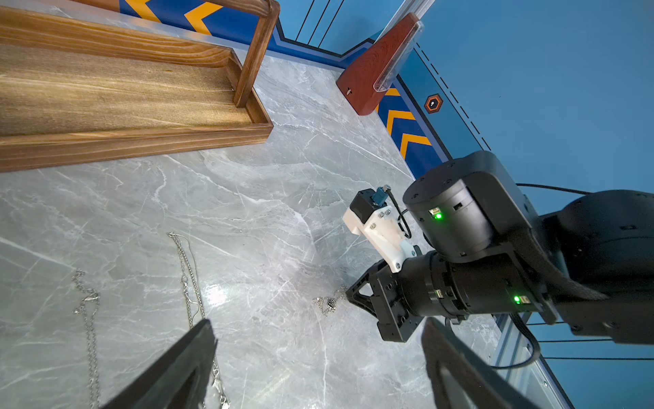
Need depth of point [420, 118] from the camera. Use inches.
Roughly 24.8 inches from the viewpoint.
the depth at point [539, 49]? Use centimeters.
Point [539, 49] sits about 44.7 centimeters away.
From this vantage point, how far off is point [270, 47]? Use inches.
Point [270, 47] sits about 20.6 inches away.
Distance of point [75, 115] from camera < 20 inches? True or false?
true
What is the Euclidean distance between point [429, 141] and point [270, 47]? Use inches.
About 18.0 inches, straight-line.
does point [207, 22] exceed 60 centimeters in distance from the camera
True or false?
false
